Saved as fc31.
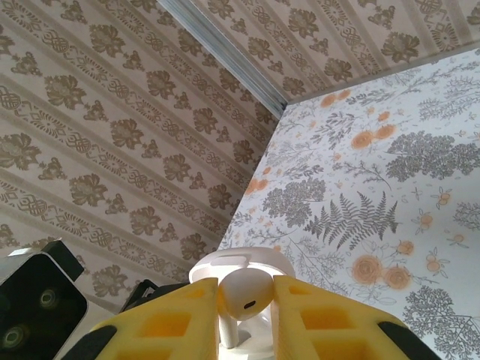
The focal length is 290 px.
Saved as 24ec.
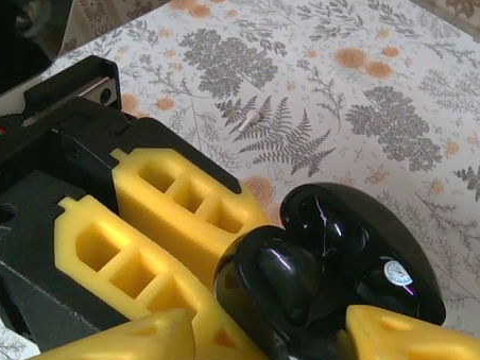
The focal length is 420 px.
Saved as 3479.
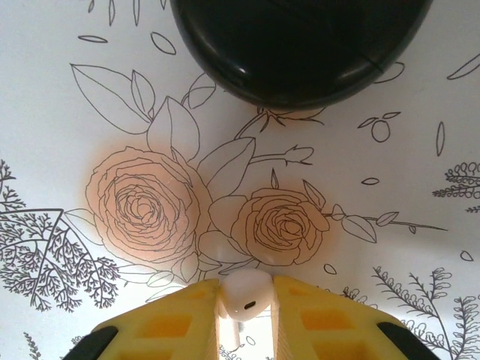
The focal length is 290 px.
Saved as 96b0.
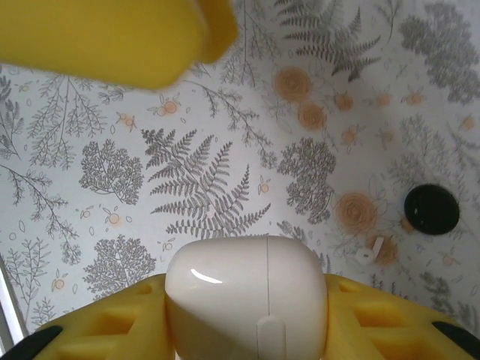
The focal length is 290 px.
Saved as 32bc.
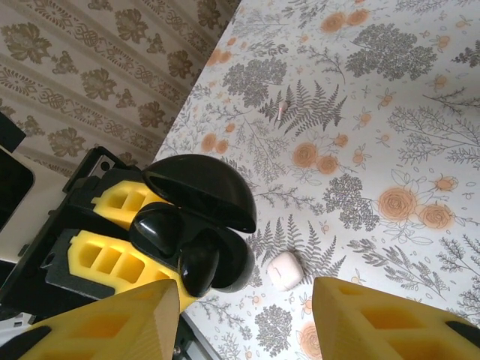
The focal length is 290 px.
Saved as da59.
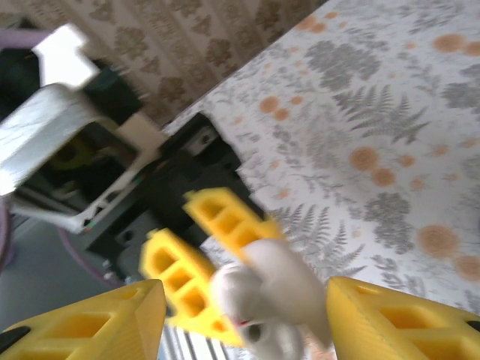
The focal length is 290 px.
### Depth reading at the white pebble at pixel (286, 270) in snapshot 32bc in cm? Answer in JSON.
{"value_cm": 38.3}

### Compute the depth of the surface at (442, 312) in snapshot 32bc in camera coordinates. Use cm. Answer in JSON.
{"value_cm": 6.7}

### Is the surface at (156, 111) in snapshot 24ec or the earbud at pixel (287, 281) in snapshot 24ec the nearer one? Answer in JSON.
{"value": "earbud at pixel (287, 281) in snapshot 24ec"}

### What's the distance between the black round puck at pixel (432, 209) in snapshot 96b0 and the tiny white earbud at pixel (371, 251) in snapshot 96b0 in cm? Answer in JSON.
{"value_cm": 6.9}

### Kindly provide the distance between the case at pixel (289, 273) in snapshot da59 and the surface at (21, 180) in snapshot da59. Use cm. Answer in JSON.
{"value_cm": 9.3}

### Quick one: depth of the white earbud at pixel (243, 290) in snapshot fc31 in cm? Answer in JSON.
{"value_cm": 8.8}

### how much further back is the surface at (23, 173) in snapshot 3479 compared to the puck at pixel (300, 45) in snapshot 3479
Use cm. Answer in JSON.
{"value_cm": 4.0}

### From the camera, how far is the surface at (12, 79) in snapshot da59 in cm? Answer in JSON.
{"value_cm": 15.3}

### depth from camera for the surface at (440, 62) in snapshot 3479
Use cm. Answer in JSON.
{"value_cm": 6.7}

